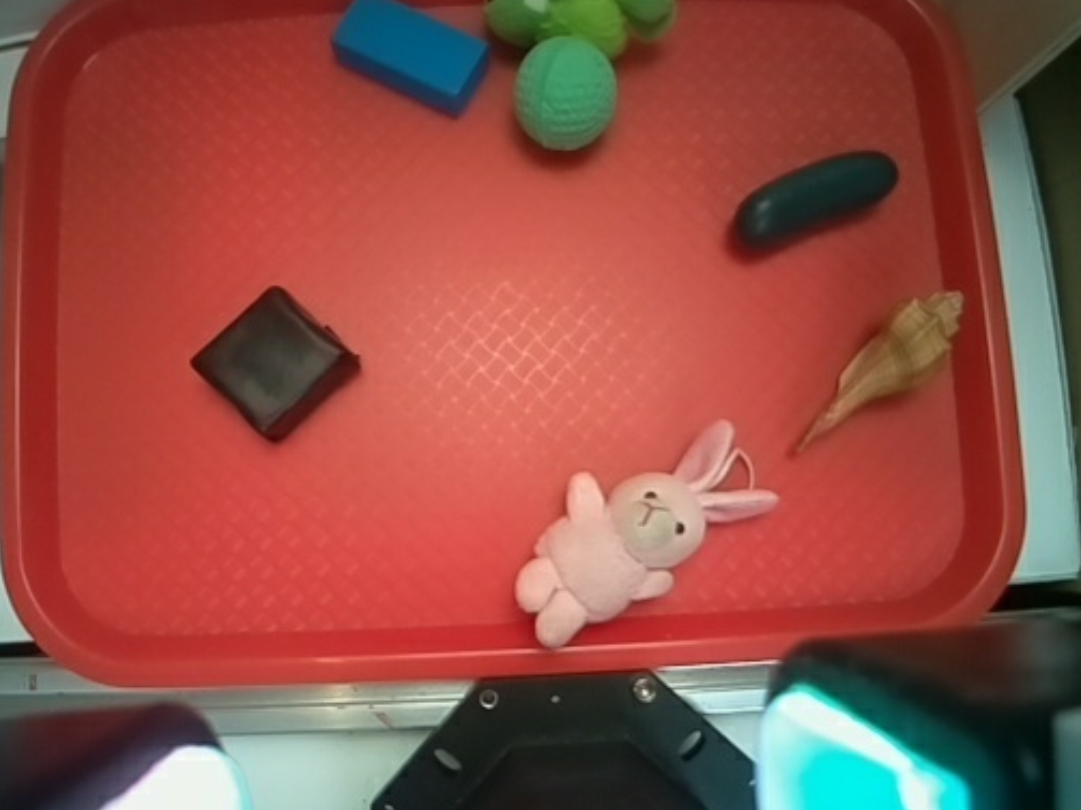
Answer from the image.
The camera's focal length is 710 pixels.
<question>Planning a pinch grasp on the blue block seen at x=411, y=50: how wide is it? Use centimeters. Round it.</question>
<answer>3 centimeters.</answer>
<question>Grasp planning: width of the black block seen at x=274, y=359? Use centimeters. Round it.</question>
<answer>4 centimeters.</answer>
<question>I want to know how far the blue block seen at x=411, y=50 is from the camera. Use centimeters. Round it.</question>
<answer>28 centimeters.</answer>
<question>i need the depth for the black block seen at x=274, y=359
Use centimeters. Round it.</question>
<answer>26 centimeters.</answer>
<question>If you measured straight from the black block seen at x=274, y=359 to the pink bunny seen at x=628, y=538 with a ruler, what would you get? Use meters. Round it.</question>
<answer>0.14 meters.</answer>
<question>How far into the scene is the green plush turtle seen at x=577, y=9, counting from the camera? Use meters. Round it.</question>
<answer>0.26 meters.</answer>
